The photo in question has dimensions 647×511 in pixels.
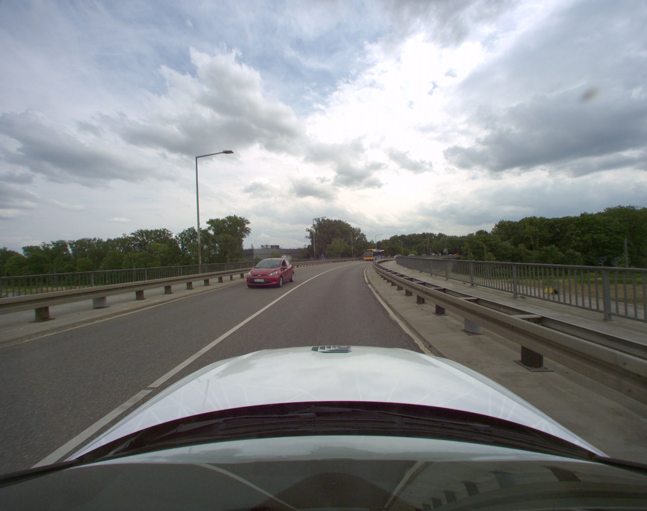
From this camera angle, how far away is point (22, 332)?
4.63 metres

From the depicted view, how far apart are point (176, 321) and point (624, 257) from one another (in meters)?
121

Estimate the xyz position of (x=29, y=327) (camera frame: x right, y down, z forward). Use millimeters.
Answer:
(-6079, 1480, 4925)

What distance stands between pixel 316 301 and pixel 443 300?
427 centimetres

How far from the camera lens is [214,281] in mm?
14359

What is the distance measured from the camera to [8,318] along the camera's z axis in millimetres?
5867

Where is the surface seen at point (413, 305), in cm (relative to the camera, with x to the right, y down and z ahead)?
(232, 138, 654)

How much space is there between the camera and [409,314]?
227 inches

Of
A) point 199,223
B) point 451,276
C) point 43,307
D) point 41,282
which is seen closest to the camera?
point 43,307

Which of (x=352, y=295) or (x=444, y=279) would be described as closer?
(x=352, y=295)

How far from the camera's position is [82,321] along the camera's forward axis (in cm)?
558

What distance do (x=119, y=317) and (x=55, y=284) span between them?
15.1ft

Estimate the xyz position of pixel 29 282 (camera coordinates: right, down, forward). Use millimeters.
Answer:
(-9232, 874, 7479)

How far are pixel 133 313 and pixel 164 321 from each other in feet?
5.36

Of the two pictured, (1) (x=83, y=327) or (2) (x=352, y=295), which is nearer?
(1) (x=83, y=327)

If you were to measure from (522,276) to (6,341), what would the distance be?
11.4 metres

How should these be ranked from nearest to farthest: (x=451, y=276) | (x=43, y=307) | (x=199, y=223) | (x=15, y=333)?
(x=15, y=333) < (x=43, y=307) < (x=451, y=276) < (x=199, y=223)

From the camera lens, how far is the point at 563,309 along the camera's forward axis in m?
5.33

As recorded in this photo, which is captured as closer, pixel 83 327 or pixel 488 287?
pixel 83 327

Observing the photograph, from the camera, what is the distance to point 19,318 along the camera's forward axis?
5.81 meters

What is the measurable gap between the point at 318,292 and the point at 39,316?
7.50 meters

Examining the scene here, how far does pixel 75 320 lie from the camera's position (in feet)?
18.1

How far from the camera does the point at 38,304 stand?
5258 millimetres
